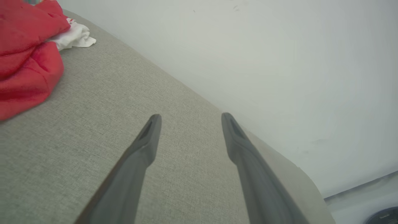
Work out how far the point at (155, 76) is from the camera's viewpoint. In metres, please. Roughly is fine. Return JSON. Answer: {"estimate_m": 0.39}
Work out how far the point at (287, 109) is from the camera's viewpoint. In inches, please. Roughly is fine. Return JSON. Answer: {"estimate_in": 26}
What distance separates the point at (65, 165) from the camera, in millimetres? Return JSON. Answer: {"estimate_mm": 160}
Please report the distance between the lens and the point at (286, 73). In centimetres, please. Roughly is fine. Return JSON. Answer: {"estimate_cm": 59}
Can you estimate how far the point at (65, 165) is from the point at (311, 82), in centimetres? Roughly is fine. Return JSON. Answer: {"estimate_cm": 76}
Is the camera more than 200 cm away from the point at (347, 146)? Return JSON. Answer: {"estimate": false}
